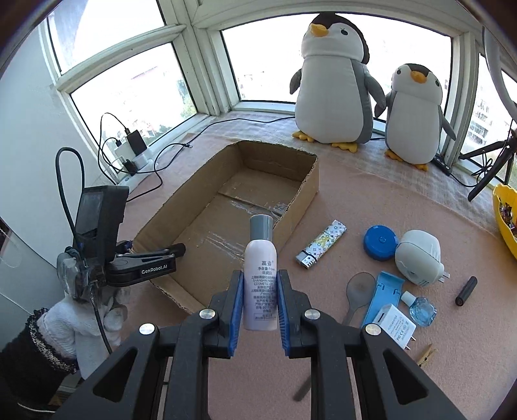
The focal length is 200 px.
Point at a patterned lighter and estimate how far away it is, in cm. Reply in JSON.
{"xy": [318, 247], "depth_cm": 24.3}
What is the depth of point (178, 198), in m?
0.289
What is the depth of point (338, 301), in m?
0.206
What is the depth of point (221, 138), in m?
0.495
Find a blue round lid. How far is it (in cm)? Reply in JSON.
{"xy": [381, 241], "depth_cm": 22.4}
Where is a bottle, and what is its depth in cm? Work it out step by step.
Location: (261, 311)
Endpoints: (244, 272), (276, 272)
Span in the image = 276 - 244 = 32 px
Physical span: about 1.8 cm
Distance = focal length * physical span / span in the image = 200 * 1.8 / 32 = 11.2 cm
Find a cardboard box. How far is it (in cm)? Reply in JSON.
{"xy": [250, 178], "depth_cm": 35.4}
